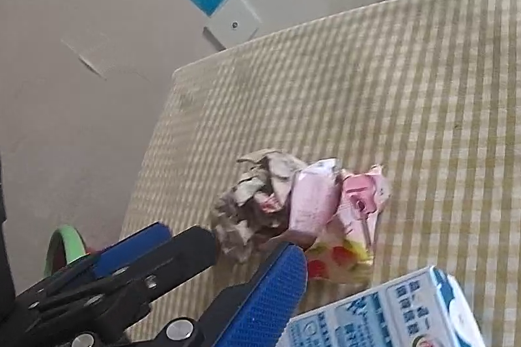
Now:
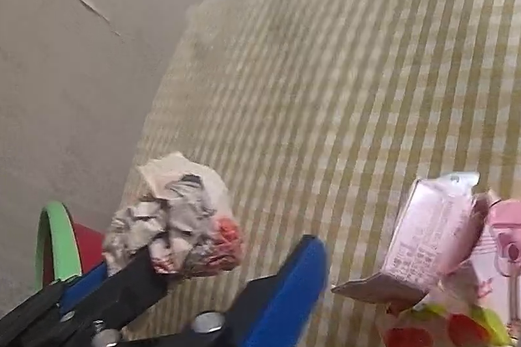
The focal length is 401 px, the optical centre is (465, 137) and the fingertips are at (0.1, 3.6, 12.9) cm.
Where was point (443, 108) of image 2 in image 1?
[339, 124]
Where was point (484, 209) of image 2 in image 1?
[340, 182]
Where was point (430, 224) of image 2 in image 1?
[311, 195]
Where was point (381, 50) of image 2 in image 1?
[306, 92]
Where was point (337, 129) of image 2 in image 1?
[277, 145]
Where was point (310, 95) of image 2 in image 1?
[262, 124]
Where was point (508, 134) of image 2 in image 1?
[373, 135]
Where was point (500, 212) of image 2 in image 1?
[350, 182]
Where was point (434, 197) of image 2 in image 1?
[311, 178]
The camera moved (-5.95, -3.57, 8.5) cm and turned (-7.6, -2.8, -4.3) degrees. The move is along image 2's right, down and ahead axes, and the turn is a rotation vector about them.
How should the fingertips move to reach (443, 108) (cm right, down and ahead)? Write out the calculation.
Match in image 1: (339, 124)
Lens distortion: too large to triangulate
Estimated depth: about 17.2 cm
Right of the camera = (x - centre x) * depth / focal length = (443 - 465) * 17.2 / 401 = -0.9 cm
Down from the camera = (y - centre y) * depth / focal length = (108 - 137) * 17.2 / 401 = -1.2 cm
Offset = (right, down, depth) - fingertips = (-0.9, -1.2, 17.2) - (0.1, 3.6, 12.9) = (-1.0, -4.8, 4.3) cm
Would the fingertips close on that exact spot? no
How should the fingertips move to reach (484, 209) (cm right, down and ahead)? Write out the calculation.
Match in image 1: (340, 182)
Lens distortion: small
With the camera's turn undone = (340, 182) rotated by (7.6, 2.8, 4.3) degrees = (361, 120)
Shift in x = 361 - 484 = -123 px
Pixels from centre = 361 - 465 = -104 px
Depth = (focal length * move right - pixels from centre * move ahead) / shift = (401 * (-5.95) - (-104) * 8.5) / (-123) = (-2385.95 - (-884)) / (-123) = -1501.95 / (-123) = 12.2 cm
Right of the camera = (x - centre x) * depth / focal length = (484 - 465) * 12.2 / 401 = 0.6 cm
Down from the camera = (y - centre y) * depth / focal length = (209 - 137) * 12.2 / 401 = 2.2 cm
Offset = (right, down, depth) - fingertips = (0.6, 2.2, 12.2) - (0.1, 3.6, 12.9) = (0.5, -1.4, -0.7) cm
Would the fingertips close on that exact spot? maybe
